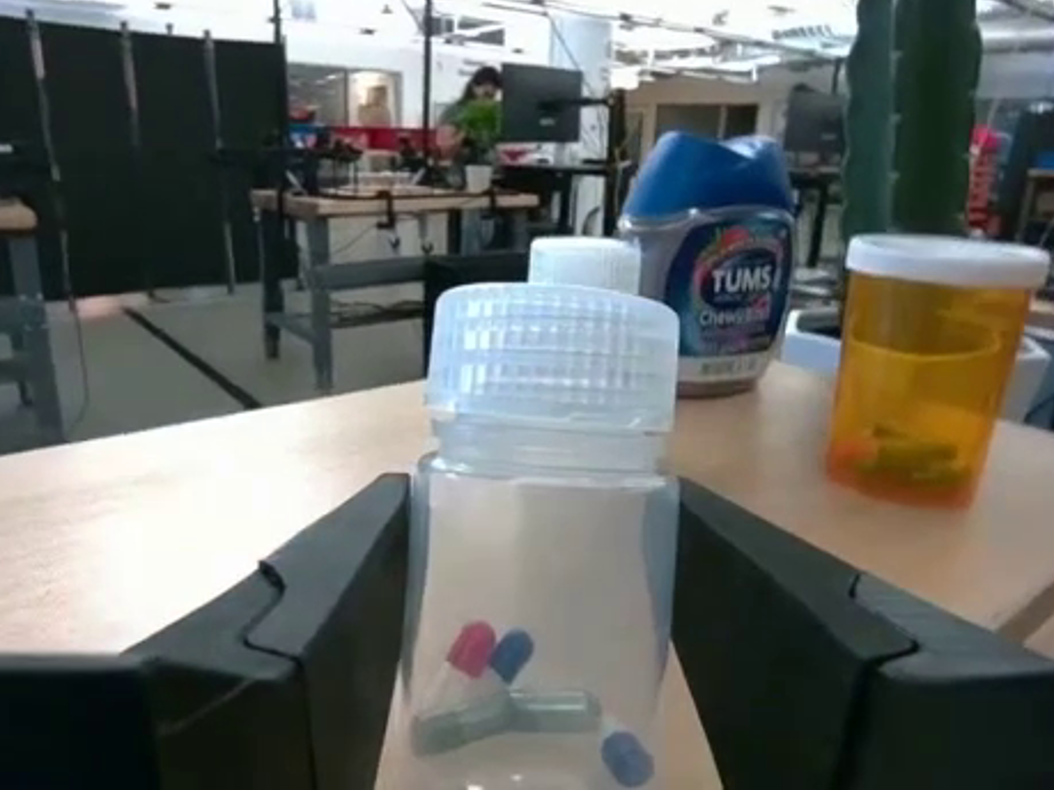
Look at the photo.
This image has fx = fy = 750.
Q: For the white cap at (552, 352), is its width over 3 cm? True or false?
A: false
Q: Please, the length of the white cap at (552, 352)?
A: 3.2 cm
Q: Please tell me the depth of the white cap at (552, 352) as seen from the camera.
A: 9.2 cm
